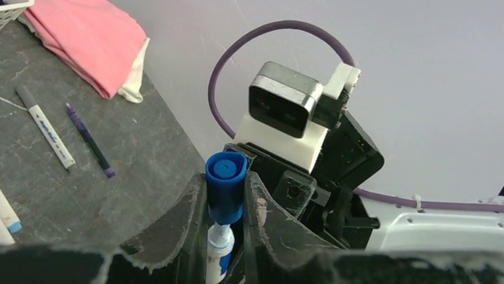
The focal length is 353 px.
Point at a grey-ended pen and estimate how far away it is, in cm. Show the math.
Position in the image: (45, 126)
Opposite edges: (19, 85), (70, 166)
Apparent span = √((70 − 19)² + (166 − 85)²) = 96 px
Physical span ≈ 11.7 cm
Distance = focal length × physical span / apparent span = 353 × 11.7 / 96 = 43.0 cm
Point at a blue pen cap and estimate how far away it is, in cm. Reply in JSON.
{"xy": [227, 178], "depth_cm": 13.3}
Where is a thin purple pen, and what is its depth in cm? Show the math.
Position in the image: (89, 140)
Opposite edges: (65, 103), (112, 177)
Apparent span = √((112 − 65)² + (177 − 103)²) = 88 px
Physical span ≈ 12.2 cm
Distance = focal length × physical span / apparent span = 353 × 12.2 / 88 = 48.9 cm
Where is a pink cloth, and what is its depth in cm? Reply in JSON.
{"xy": [88, 26], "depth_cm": 58.7}
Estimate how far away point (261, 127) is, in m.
0.248
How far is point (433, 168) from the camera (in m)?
0.663
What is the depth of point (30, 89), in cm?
44.7
